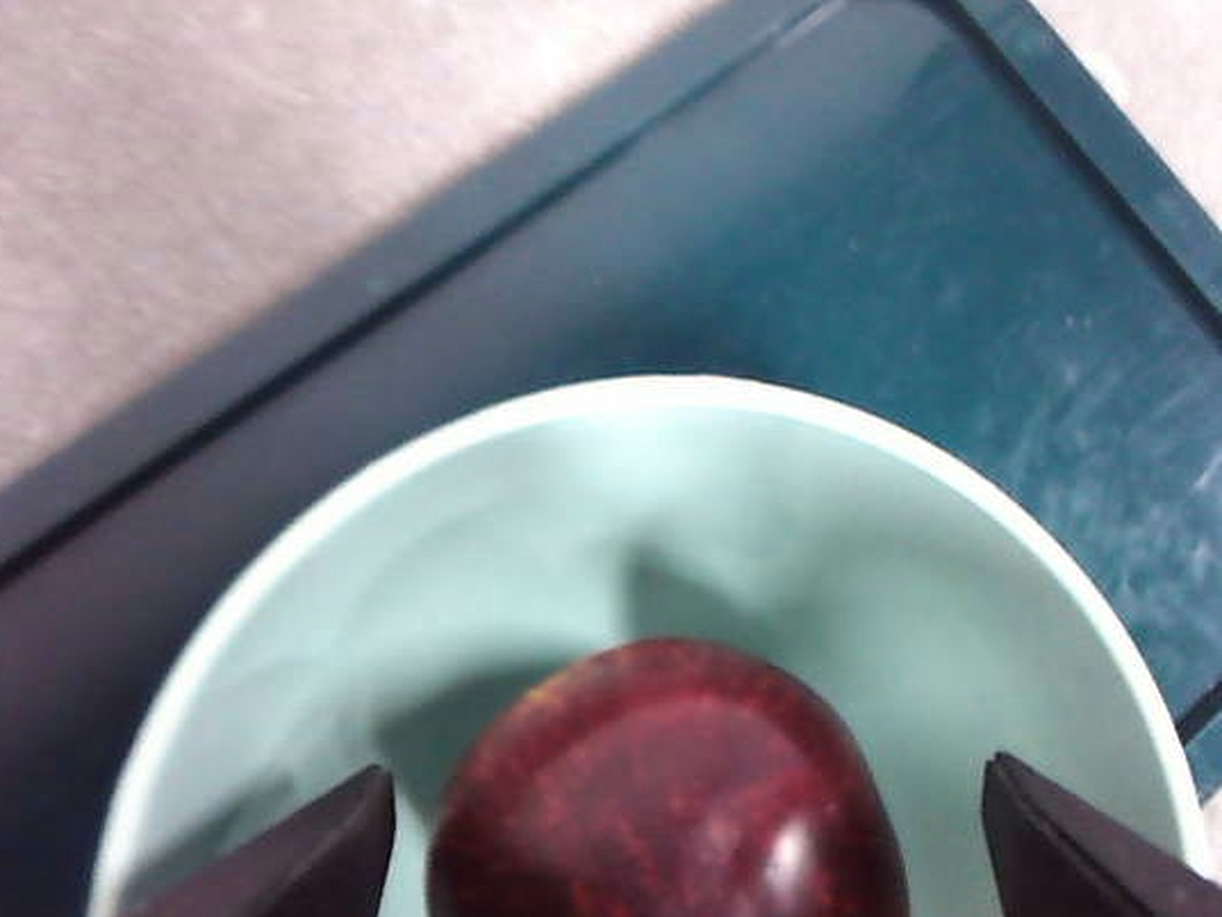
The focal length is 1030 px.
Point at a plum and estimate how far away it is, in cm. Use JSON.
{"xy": [674, 868], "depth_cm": 10.8}
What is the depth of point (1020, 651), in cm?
13.3
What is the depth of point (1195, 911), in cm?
8.5
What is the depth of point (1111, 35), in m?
0.206
